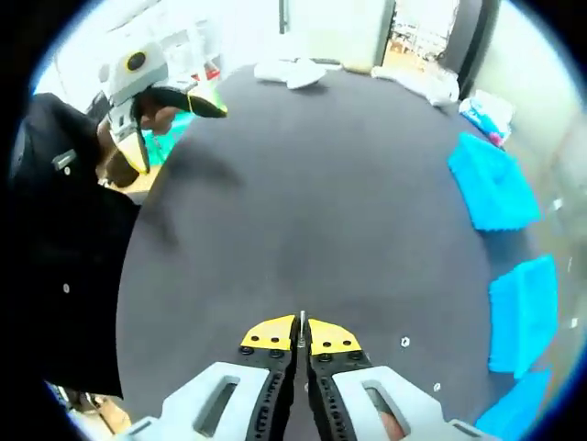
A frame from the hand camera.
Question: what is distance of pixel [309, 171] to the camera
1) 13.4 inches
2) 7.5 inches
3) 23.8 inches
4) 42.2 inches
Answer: 2

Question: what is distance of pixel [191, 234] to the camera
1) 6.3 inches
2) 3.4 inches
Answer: 1

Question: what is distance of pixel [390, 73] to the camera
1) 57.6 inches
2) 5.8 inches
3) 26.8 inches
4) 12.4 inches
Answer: 4

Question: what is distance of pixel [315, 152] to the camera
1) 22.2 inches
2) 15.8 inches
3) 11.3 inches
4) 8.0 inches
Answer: 4

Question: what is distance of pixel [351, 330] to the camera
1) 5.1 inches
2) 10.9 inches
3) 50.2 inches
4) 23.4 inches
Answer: 1

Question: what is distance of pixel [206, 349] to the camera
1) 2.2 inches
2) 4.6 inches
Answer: 2

